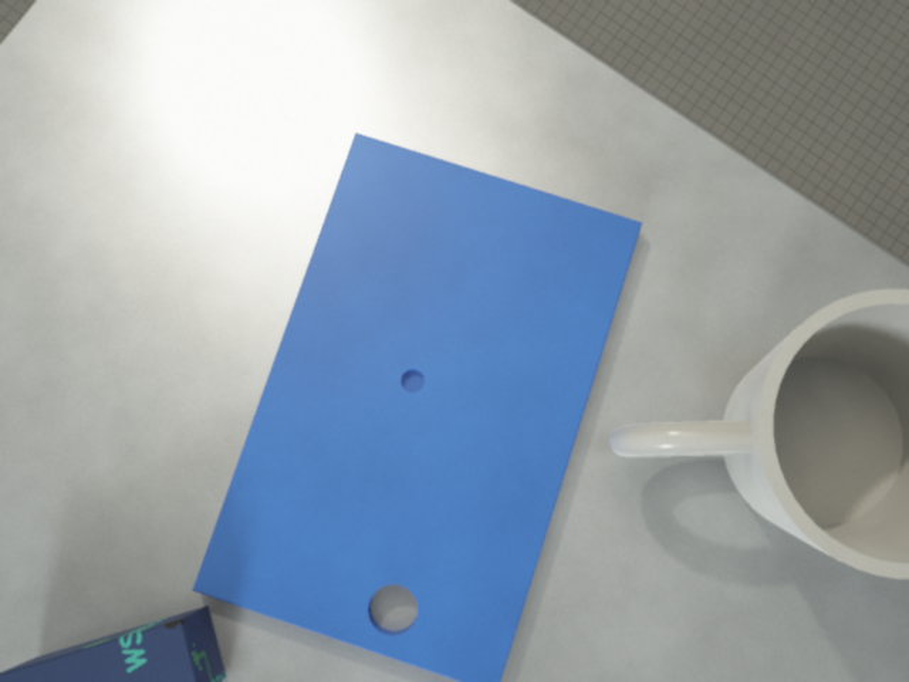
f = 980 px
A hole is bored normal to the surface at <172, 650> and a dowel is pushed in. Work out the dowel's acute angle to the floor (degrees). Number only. 90
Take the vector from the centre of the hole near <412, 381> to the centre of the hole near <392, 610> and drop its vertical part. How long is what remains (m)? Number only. 0.081
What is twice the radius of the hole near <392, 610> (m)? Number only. 0.017
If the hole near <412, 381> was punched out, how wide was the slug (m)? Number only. 0.009
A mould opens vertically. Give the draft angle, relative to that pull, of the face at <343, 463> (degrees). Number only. 90
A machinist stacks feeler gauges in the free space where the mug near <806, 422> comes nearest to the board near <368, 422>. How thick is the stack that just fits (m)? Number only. 0.019
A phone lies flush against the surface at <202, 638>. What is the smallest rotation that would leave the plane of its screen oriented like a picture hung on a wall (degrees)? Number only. 0
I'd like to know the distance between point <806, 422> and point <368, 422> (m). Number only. 0.159
